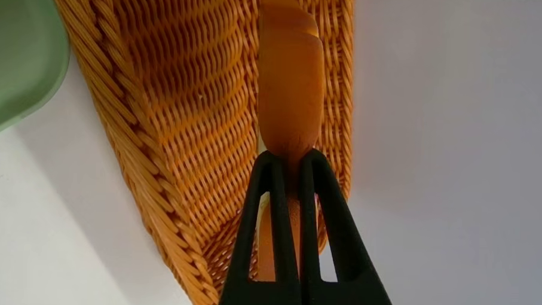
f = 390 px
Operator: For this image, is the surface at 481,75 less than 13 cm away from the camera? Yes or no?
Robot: No.
